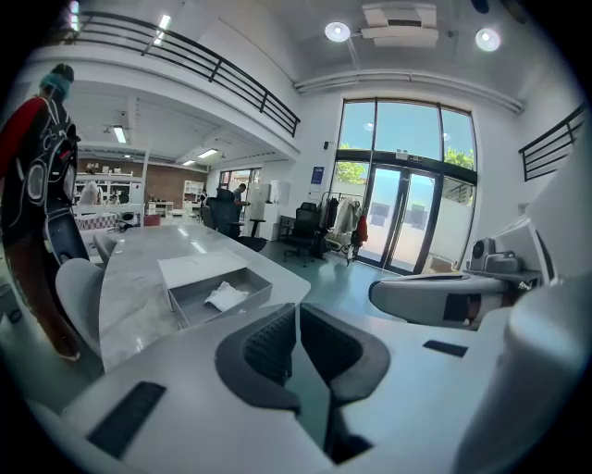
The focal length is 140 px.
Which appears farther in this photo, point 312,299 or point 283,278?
point 312,299

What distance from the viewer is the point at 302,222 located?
9.310 ft

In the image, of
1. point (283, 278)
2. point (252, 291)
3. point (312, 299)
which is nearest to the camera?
point (252, 291)

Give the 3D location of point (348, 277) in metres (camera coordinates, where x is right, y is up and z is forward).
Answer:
(0.948, -0.723, 2.371)

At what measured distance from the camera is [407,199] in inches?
102.27

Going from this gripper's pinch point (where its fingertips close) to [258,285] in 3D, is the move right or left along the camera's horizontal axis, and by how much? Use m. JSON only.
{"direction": "left", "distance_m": 0.122}

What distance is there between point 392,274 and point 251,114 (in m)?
4.457

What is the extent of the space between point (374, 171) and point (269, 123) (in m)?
2.605

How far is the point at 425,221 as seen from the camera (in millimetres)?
2446

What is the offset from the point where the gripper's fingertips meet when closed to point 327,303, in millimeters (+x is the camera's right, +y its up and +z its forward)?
(389, -757, 1486)

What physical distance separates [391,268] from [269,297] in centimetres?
345.9

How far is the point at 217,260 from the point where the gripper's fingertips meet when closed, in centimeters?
39.8

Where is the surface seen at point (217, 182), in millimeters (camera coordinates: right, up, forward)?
(-3042, 2132, 4880)

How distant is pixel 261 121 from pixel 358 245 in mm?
3299

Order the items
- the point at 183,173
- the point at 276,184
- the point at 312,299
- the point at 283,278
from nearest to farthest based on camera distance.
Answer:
the point at 283,278 < the point at 312,299 < the point at 276,184 < the point at 183,173

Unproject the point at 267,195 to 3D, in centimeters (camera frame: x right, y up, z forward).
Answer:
(-76.1, 113.9, 372.3)

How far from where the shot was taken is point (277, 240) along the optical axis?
3813 mm

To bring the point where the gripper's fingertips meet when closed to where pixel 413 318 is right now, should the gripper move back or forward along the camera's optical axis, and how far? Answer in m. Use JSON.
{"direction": "back", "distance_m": 0.038}

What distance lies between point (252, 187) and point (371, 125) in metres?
3.655

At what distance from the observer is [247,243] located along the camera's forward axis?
1734 millimetres

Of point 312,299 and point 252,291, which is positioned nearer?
point 252,291

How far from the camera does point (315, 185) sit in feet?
11.249

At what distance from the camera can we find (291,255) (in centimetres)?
288.3

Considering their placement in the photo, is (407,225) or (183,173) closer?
(407,225)

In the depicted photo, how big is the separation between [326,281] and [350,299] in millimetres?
476

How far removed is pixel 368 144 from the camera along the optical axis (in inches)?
111.04

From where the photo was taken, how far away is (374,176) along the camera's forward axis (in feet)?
9.546
